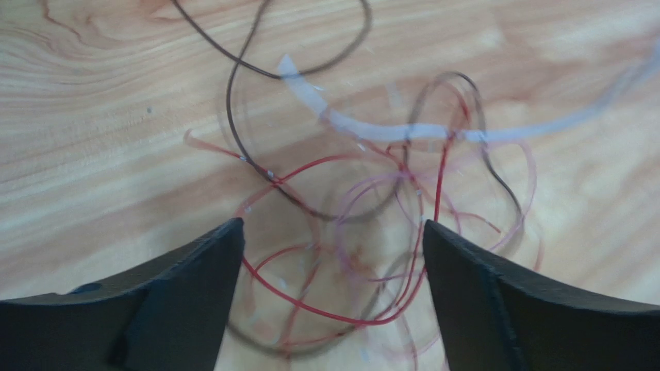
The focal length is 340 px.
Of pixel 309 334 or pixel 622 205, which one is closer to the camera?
pixel 309 334

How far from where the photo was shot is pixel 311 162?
0.175m

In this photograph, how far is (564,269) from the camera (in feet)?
0.691

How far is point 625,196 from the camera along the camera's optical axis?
0.236m

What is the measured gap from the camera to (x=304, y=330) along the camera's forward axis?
16.1 centimetres

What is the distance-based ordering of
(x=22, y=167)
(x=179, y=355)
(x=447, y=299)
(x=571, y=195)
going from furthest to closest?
(x=571, y=195), (x=22, y=167), (x=447, y=299), (x=179, y=355)

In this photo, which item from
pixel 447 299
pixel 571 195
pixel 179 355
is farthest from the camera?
pixel 571 195

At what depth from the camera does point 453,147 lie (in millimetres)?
202

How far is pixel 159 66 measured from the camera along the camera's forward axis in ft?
0.531

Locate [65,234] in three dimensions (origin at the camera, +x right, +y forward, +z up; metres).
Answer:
(-0.114, 0.140, -0.019)

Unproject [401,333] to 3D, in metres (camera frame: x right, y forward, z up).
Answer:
(0.035, 0.175, -0.076)

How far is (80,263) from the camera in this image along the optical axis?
14.0 cm

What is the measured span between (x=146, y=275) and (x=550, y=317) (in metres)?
0.091

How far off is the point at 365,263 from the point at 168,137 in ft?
0.378

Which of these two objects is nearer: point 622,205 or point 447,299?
point 447,299

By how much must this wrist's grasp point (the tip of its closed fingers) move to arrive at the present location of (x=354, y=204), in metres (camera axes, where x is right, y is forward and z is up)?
(0.011, 0.029, 0.010)

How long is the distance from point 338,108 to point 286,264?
88 millimetres

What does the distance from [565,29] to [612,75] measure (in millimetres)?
52

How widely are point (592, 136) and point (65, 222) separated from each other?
0.318 metres

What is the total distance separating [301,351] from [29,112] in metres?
0.162

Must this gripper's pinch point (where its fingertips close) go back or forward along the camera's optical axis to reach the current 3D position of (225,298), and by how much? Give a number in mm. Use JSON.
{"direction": "back", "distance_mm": 25}

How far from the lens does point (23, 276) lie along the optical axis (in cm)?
13.4

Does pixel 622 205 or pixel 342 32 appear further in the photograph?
pixel 622 205

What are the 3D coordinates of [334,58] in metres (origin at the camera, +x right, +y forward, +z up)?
(0.000, 0.189, 0.073)

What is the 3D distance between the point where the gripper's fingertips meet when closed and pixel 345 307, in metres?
0.046

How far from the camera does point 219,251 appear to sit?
0.117 m

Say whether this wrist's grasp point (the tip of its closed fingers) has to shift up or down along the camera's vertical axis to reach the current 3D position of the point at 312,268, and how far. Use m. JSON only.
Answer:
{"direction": "down", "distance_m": 0.021}
